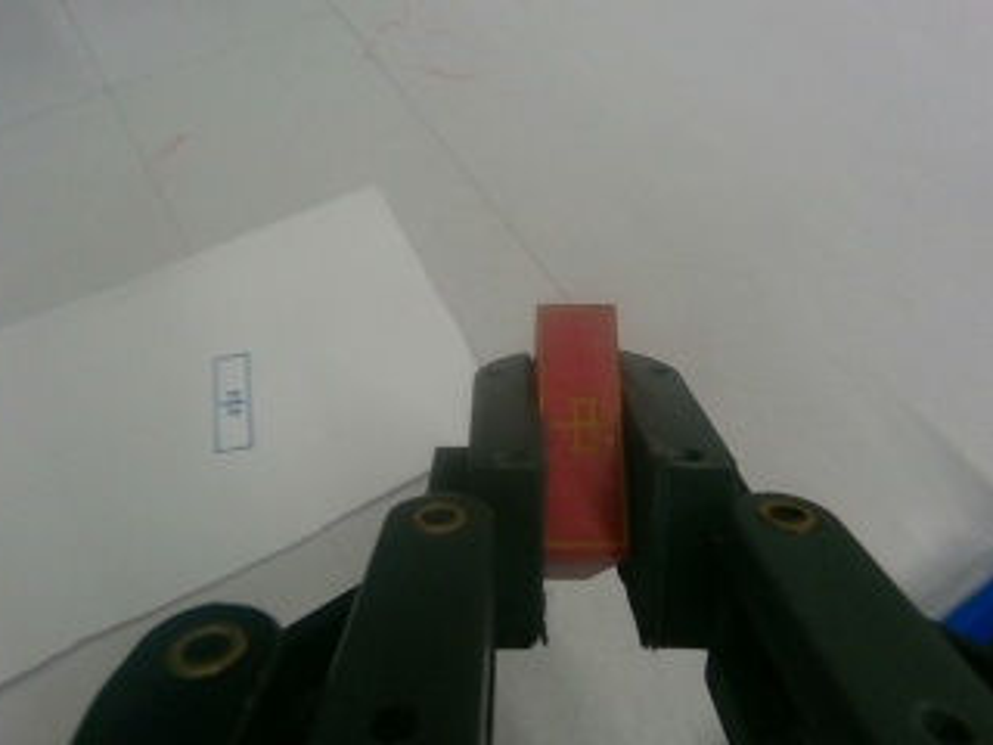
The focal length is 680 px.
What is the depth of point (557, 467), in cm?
8.8
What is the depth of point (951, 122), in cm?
24.5
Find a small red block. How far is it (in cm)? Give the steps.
Pixel: (578, 358)
Opposite edges: (575, 304), (589, 577)
Size in the image = √((589 − 575)² + (577 − 304)²) = 273 px
Physical size ≈ 3.8 cm
Distance = focal length × physical size / size in the image = 680 × 3.8 / 273 = 9.5 cm
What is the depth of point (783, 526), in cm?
6.9
